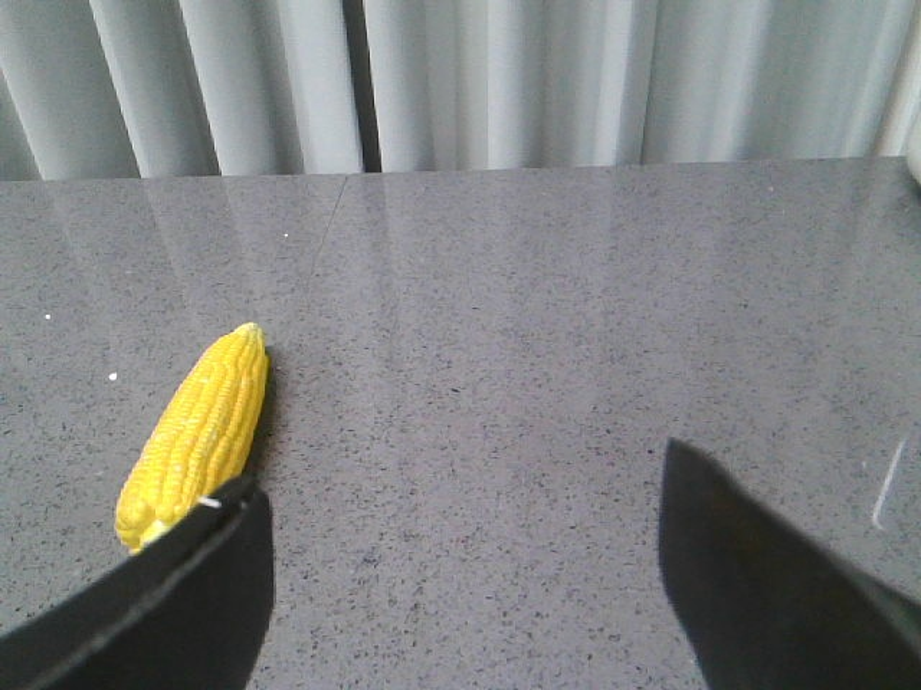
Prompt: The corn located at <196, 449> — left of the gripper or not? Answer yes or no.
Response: yes

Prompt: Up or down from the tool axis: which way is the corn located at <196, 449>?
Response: down

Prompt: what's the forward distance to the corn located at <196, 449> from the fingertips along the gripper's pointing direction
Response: approximately 21.1 cm

